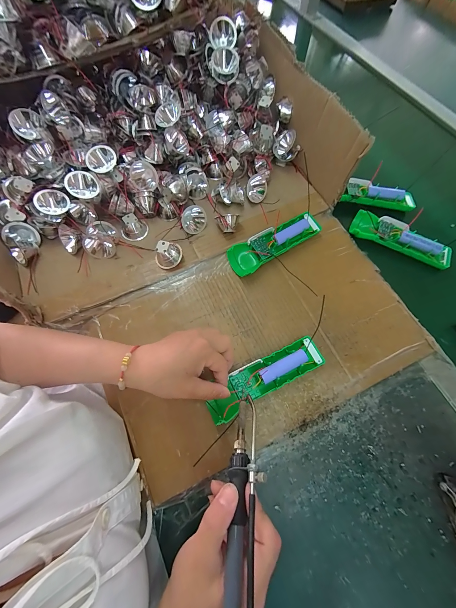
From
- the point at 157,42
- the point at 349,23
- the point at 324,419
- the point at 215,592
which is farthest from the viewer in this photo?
the point at 349,23

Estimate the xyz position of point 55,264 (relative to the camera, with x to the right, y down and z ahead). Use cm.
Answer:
(-25.4, -5.7, 36.3)

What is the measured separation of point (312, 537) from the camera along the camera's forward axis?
269mm

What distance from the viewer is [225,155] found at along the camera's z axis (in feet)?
1.342

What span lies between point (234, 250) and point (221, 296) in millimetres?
72

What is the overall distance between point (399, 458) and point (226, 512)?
0.225 meters

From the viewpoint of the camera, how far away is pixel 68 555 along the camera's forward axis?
159 millimetres

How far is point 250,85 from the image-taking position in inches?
15.78

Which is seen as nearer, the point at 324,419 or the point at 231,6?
the point at 324,419

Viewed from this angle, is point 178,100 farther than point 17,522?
Yes

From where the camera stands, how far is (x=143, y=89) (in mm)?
361

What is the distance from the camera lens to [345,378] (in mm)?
325

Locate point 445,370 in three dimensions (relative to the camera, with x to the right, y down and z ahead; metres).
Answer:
(0.285, 0.088, 0.324)

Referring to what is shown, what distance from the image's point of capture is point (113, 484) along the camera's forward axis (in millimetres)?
223

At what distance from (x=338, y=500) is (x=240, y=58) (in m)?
0.633

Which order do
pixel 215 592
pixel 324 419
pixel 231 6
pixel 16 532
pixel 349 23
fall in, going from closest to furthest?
pixel 16 532, pixel 215 592, pixel 324 419, pixel 231 6, pixel 349 23

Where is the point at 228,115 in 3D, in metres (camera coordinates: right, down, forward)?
(0.001, -0.299, 0.391)

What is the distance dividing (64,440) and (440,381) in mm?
428

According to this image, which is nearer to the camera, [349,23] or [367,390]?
[367,390]

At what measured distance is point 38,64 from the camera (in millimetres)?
295

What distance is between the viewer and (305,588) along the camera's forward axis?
0.254 m

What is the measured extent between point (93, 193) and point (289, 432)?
426 millimetres

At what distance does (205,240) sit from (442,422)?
15.83 inches
